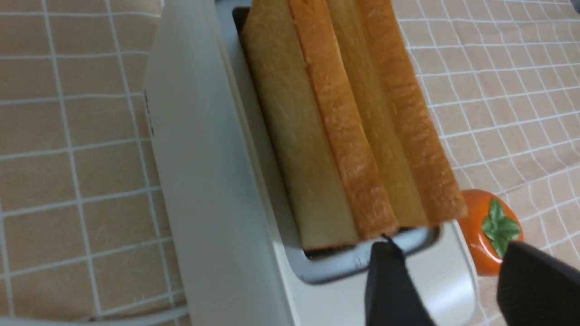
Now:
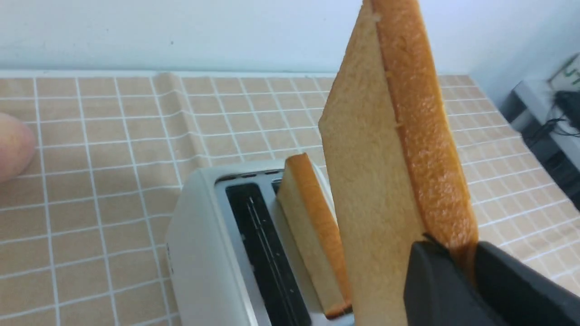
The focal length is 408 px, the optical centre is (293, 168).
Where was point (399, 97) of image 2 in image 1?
moved
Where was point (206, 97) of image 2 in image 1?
out of view
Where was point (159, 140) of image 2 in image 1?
out of view
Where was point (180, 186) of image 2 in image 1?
[167, 17]
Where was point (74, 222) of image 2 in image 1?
[15, 46]
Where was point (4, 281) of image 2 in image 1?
out of view
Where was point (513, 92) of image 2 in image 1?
out of view
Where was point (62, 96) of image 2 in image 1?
out of view
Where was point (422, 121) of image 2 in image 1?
moved
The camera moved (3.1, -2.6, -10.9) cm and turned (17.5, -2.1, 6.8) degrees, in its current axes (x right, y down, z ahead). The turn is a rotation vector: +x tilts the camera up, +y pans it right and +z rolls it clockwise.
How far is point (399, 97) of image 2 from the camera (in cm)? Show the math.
In image 1: it moved, so can't triangulate
Estimated depth ≈ 12.8 cm
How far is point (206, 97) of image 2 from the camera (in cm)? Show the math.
In image 1: out of view, so can't triangulate
Estimated depth ≈ 60.8 cm
